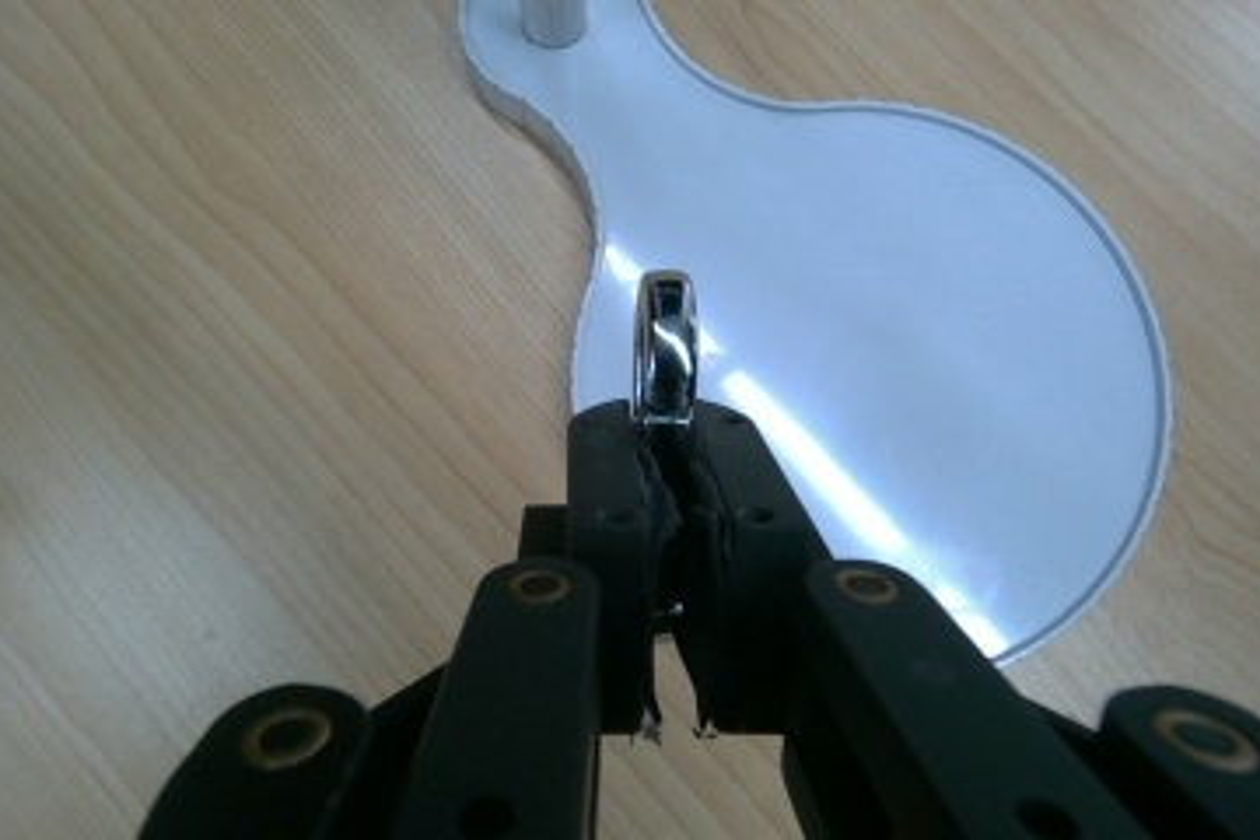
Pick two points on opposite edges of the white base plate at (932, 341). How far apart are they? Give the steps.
Actual span ≈ 23.1 cm
Opposite edges: (476, 86), (1155, 491)
Span in pixels = √((1155 - 476)² + (491 - 86)²) = 791 px
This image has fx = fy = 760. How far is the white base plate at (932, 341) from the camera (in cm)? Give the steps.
Distance from the camera = focal length · actual span / span in pixels = 760 · 23.1 / 791 = 22.2 cm
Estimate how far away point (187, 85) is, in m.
0.245
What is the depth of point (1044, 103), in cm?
23.9
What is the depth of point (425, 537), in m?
0.225
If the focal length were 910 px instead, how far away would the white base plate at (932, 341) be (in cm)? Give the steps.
Distance from the camera = focal length · actual span / span in pixels = 910 · 23.1 / 791 = 26.6 cm
